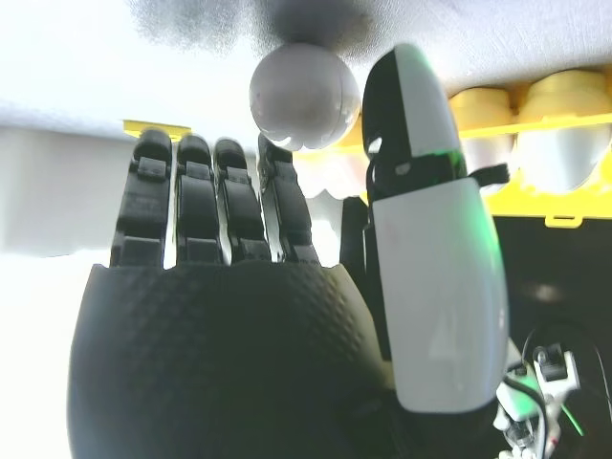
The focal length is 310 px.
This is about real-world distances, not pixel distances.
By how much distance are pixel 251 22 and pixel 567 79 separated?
15.0cm

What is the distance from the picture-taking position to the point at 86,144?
1.012ft

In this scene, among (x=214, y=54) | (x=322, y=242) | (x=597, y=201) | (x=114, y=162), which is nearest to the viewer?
(x=214, y=54)

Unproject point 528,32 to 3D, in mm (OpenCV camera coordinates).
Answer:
(87, -82, 115)

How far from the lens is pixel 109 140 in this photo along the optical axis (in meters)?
0.322

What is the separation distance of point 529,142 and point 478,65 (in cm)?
5.0

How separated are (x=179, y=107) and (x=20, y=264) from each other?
0.232 metres

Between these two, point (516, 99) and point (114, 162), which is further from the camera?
point (114, 162)

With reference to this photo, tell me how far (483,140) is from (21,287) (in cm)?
41.3

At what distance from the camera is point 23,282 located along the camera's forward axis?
0.939 feet

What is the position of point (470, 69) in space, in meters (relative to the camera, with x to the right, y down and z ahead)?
(0.081, -0.085, 0.147)

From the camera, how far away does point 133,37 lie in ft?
0.418

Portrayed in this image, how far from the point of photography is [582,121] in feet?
0.442

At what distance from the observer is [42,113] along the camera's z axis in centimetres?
22.9

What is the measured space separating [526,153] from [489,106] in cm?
3.3

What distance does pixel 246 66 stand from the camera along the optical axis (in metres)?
0.155

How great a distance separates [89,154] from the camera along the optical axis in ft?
1.023

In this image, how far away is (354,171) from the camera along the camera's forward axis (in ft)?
0.754

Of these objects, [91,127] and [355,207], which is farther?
[355,207]

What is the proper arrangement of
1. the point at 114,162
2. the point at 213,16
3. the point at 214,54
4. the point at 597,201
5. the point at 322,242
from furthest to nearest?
1. the point at 322,242
2. the point at 114,162
3. the point at 597,201
4. the point at 214,54
5. the point at 213,16

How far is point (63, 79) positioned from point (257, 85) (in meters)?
0.137

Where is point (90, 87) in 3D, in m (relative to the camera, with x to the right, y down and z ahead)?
(-0.136, -0.094, 0.181)

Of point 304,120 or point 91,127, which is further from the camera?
point 91,127
